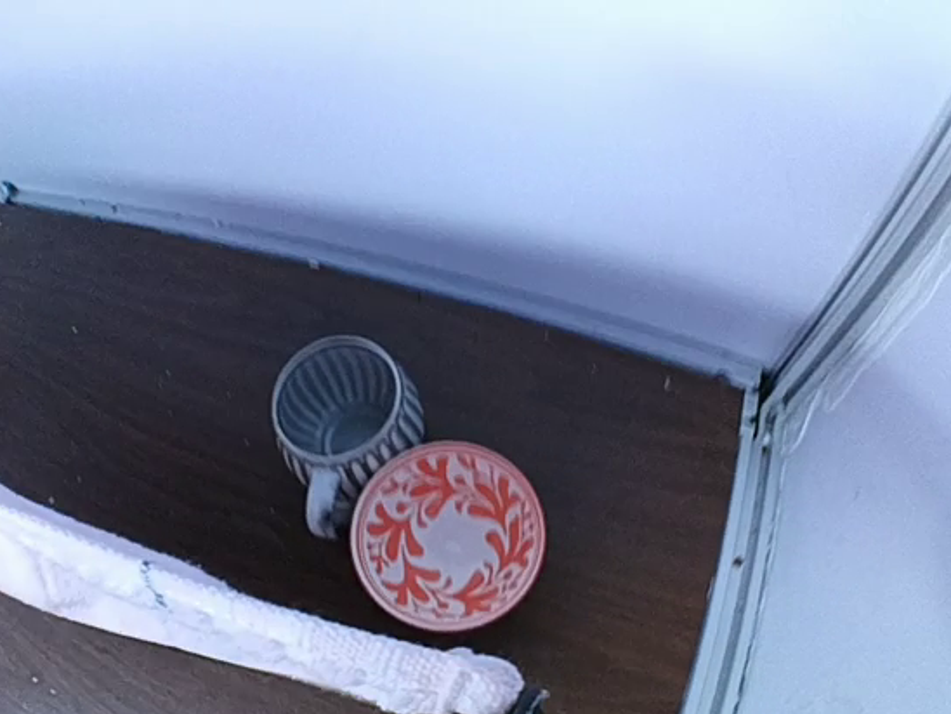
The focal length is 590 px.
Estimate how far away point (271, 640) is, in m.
0.091
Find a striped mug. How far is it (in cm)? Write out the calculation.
Location: (347, 412)
Edges: (292, 472), (391, 360)
Size in the image = √((391 − 292)² + (472 − 360)²) = 149 px
Physical size ≈ 9.4 cm
Depth = focal length × physical size ÷ size in the image = 590 × 9.4 ÷ 149 = 37.2 cm
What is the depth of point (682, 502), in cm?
40.5
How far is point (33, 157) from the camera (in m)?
0.527
